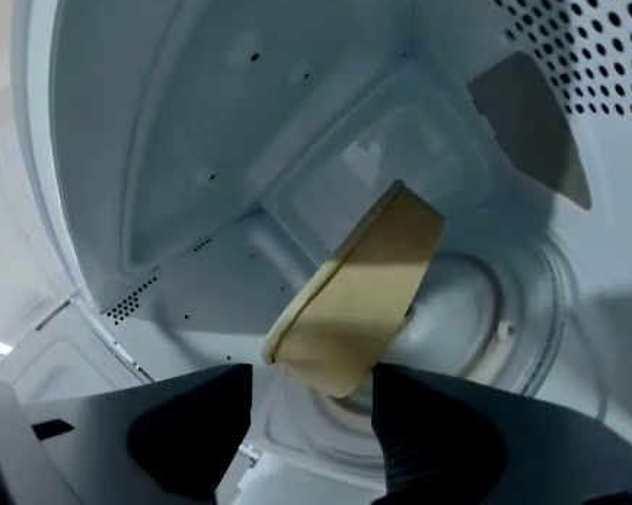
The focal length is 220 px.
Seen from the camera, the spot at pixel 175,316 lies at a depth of twenty centimetres.
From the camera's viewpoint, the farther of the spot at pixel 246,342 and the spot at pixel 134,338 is the spot at pixel 246,342.
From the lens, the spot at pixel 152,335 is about seventeen centimetres away.
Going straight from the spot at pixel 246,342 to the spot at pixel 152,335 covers eleven centimetres.
